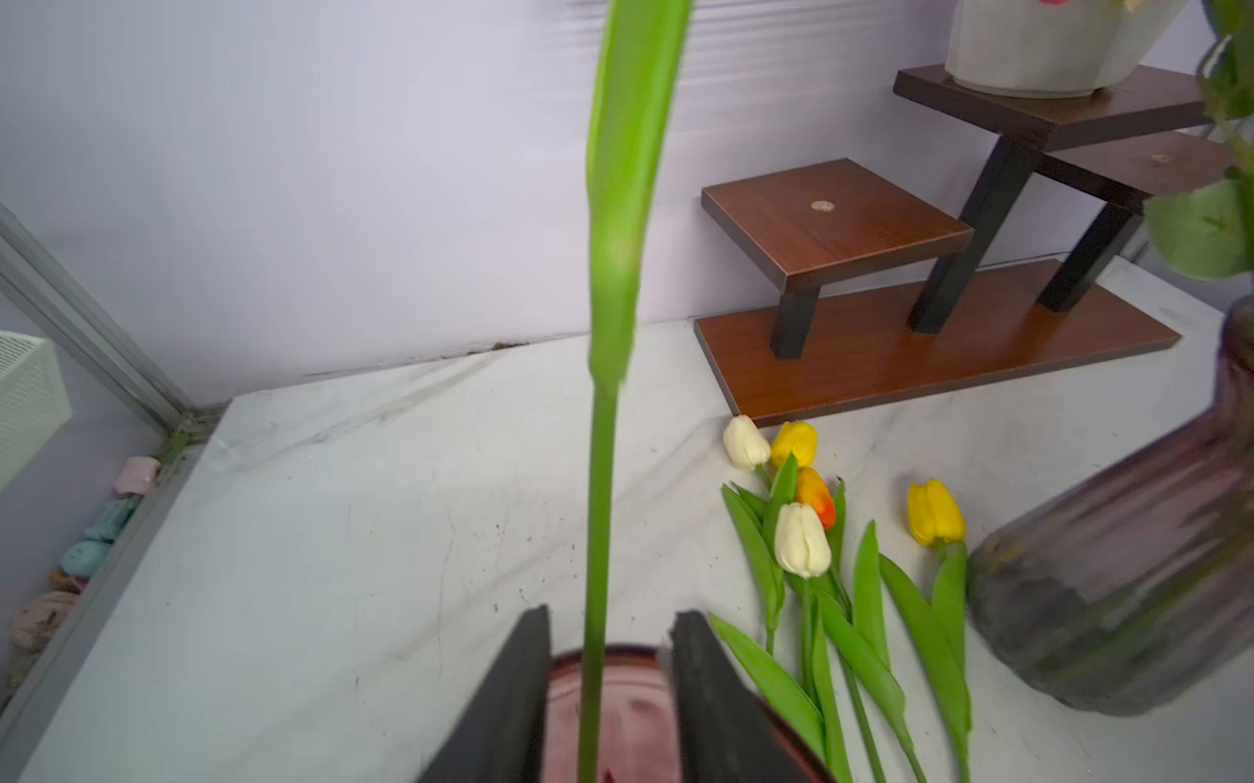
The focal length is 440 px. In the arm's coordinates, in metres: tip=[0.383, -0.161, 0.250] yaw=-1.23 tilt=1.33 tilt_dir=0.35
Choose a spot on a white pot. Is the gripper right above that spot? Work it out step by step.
White pot: pixel (1044, 48)
Spot straight below the gripper: (617, 634)
Gap right in the image ≈ 0.276 m
Gap up in the image ≈ 0.301 m
Image right, in the arm's axes = (cos(yaw), sin(yaw)) = (cos(-1.23), sin(-1.23)) = (0.334, -0.942)
Image up, in the arm's axes = (-sin(yaw), cos(yaw)) = (0.942, 0.334)
Move = gap right · image right + gap up · image up = 0.276 · (0.334, -0.942) + 0.301 · (0.942, 0.334) = (0.376, -0.159) m
Target = tip + move = (0.383, -0.161) + (0.376, -0.159) = (0.759, -0.320) m
Length of the move = √(0.376² + (-0.159)²) = 0.408 m
Lined up (within 0.02 m)? 0.408 ≥ 0.02, so no
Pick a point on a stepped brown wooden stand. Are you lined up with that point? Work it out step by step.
Stepped brown wooden stand: pixel (834, 224)
Spot straight below the gripper: (617, 634)
Gap right in the image ≈ 0.169 m
Gap up in the image ≈ 0.296 m
Image right, in the arm's axes = (cos(yaw), sin(yaw)) = (cos(-1.23), sin(-1.23)) = (0.334, -0.942)
Image up, in the arm's axes = (-sin(yaw), cos(yaw)) = (0.942, 0.334)
Move = gap right · image right + gap up · image up = 0.169 · (0.334, -0.942) + 0.296 · (0.942, 0.334) = (0.335, -0.060) m
Target = tip + move = (0.383, -0.161) + (0.335, -0.060) = (0.718, -0.221) m
Length of the move = √(0.335² + (-0.060)²) = 0.340 m
Lined up (within 0.02 m)? 0.340 ≥ 0.02, so no
